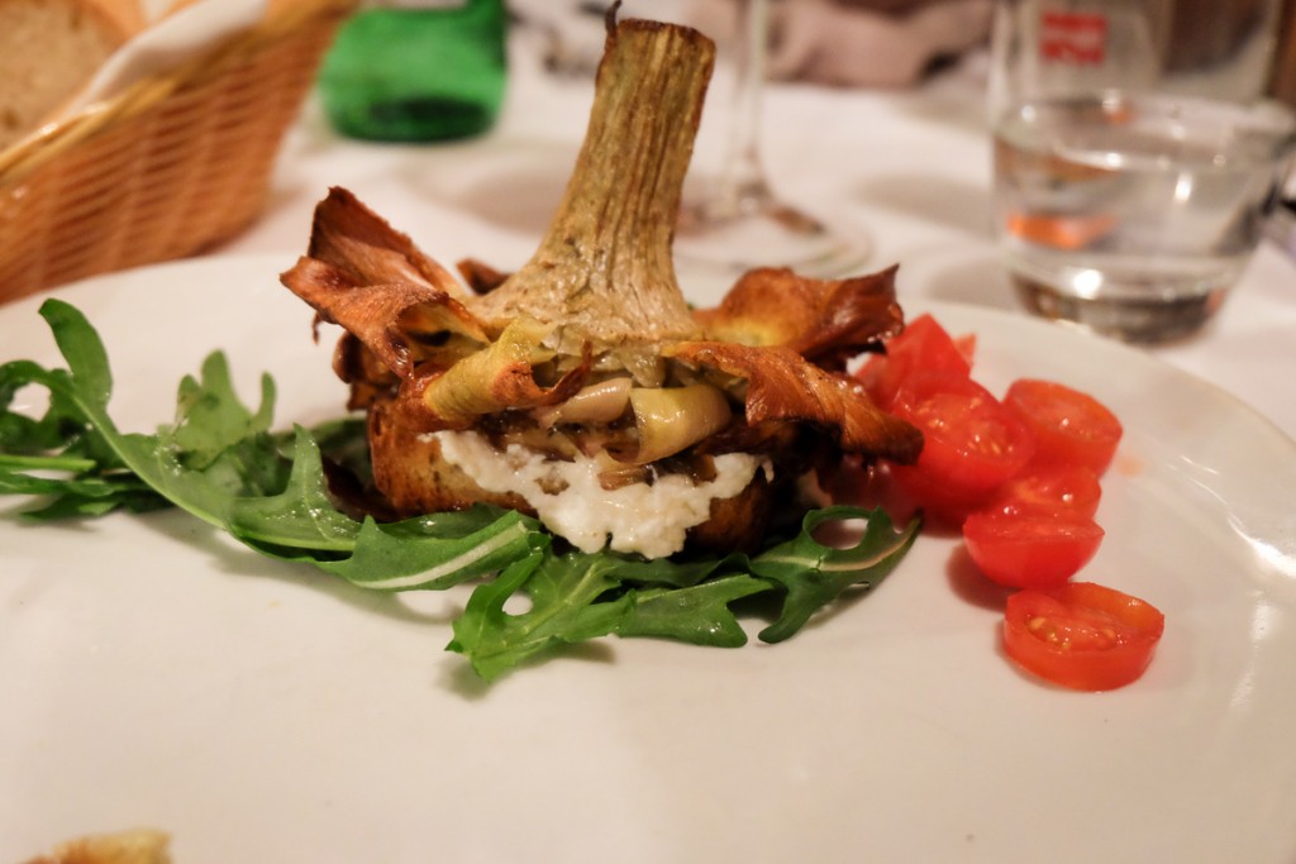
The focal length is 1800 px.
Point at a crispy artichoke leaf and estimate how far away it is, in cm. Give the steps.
Position in the image: (806, 396)
Opposite edges: (677, 342), (920, 448)
Size in pixels = sqrt((920 - 677)^2 + (448 - 342)^2) = 265 px
True size ≈ 4.1 cm
Distance from the camera = focal length * true size / size in pixels = 1800 * 4.1 / 265 = 27.8 cm
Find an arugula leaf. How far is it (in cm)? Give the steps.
Position in the image: (546, 614)
Opposite edges: (448, 648), (614, 578)
Size in pixels = sqrt((614 - 448)^2 + (648 - 578)^2) = 180 px
True size ≈ 2.6 cm
Distance from the camera = focal length * true size / size in pixels = 1800 * 2.6 / 180 = 26.0 cm
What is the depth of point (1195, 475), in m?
0.302
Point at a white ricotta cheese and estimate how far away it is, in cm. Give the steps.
Position in the image: (599, 504)
Opposite edges: (441, 452), (737, 493)
Size in pixels = sqrt((737 - 441)^2 + (493 - 452)^2) = 299 px
True size ≈ 4.6 cm
Distance from the camera = focal length * true size / size in pixels = 1800 * 4.6 / 299 = 27.7 cm
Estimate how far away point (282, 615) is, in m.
0.268
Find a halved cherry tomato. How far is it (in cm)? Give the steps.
Position in the image: (1082, 635)
Opposite edges: (1004, 629), (1158, 640)
Size in pixels = sqrt((1158 - 1004)^2 + (640 - 629)^2) = 154 px
True size ≈ 2.3 cm
Distance from the camera = focal length * true size / size in pixels = 1800 * 2.3 / 154 = 26.9 cm
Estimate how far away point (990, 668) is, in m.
0.264
